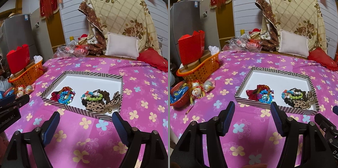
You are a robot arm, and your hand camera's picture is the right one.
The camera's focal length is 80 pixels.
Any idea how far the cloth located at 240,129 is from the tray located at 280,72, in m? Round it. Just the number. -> 0.34
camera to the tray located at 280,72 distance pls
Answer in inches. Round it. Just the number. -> 16
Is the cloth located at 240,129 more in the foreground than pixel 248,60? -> yes
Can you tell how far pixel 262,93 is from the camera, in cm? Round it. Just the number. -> 32
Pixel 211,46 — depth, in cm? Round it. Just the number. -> 48
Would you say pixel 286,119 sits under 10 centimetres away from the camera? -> yes
